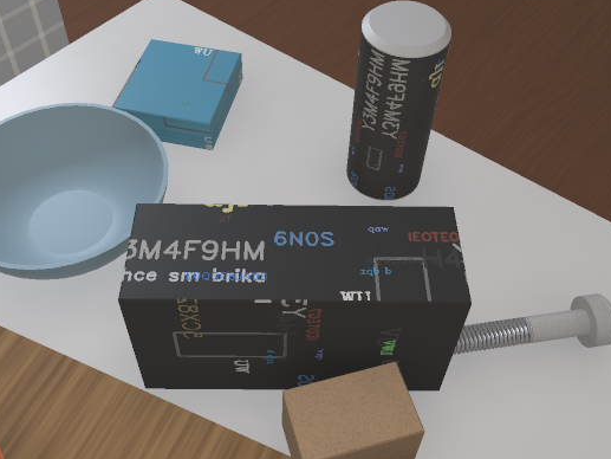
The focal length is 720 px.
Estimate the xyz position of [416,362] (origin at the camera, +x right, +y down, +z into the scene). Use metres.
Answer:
(0.060, 0.071, 0.391)

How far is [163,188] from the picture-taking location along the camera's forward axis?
445mm

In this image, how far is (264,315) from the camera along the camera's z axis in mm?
351

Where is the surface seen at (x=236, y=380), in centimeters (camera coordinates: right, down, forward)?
(-3.8, 8.4, 40.6)

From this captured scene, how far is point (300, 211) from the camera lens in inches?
14.81

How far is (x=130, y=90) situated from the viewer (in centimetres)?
52.9

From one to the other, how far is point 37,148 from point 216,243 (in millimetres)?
206

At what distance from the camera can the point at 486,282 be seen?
466 mm

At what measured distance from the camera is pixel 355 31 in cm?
162.0

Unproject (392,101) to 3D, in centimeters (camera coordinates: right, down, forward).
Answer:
(5.3, -7.7, 42.9)

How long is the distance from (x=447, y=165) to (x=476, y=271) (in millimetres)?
95

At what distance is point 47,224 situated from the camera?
18.89 inches

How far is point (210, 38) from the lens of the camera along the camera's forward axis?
615 millimetres

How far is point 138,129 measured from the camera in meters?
0.48
